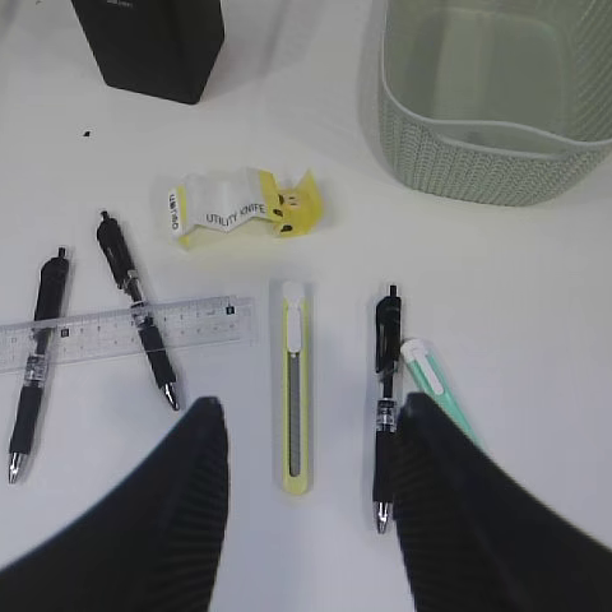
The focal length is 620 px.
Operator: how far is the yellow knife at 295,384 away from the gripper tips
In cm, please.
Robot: 25.2 centimeters, roughly.
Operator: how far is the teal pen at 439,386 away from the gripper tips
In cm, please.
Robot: 25.8 centimeters, roughly.
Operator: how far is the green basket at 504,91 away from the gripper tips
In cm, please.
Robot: 41.5 centimeters, roughly.
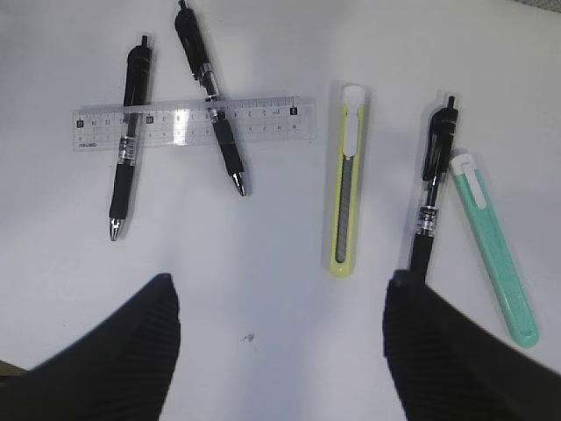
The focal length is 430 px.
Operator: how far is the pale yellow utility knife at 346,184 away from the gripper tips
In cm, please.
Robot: 17.3 centimeters, roughly.
